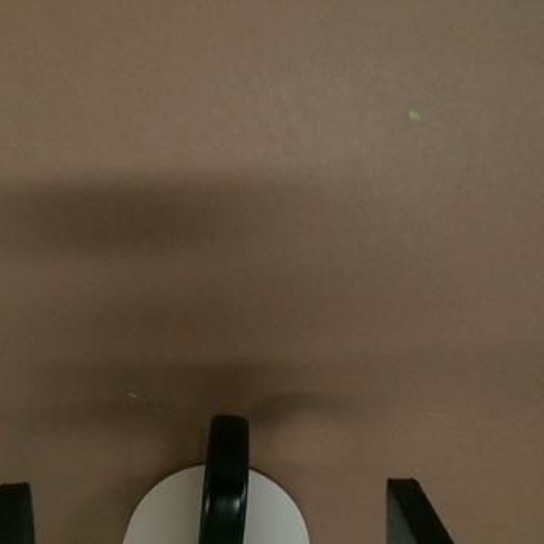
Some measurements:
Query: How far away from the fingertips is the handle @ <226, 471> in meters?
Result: 0.064
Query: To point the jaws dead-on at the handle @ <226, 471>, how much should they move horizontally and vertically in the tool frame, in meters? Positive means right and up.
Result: (0.003, -0.022)
